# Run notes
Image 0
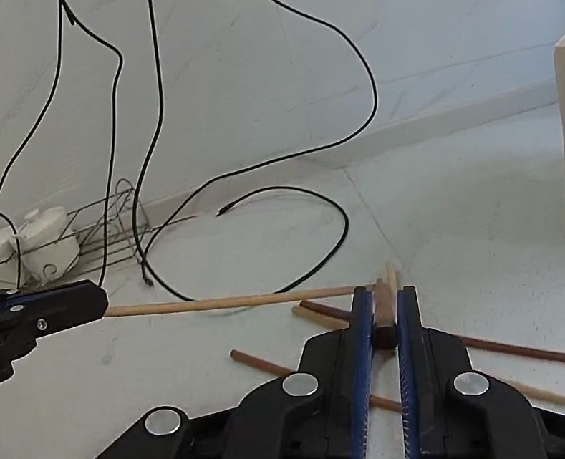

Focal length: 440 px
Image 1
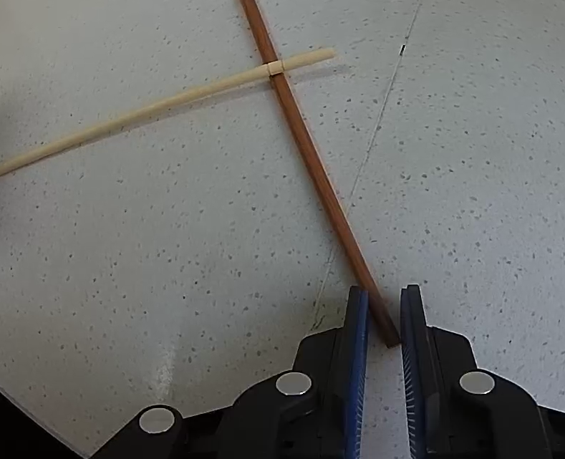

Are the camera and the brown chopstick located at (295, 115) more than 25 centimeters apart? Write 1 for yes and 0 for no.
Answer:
0
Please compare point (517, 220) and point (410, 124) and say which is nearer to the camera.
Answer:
Point (517, 220).
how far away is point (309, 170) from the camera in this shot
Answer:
15.4 centimeters.
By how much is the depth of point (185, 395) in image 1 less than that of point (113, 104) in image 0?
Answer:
43.2 centimeters.
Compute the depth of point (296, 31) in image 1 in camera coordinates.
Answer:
18.4 centimeters.
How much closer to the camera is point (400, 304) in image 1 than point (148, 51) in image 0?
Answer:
42.1 centimeters.
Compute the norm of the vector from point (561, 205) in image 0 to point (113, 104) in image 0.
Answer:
56.5 centimeters.
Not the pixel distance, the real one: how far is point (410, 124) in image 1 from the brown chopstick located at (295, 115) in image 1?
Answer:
4.4 centimeters.
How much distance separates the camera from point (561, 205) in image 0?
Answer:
36.1 centimeters.
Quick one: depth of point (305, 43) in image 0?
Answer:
54.6 centimeters.
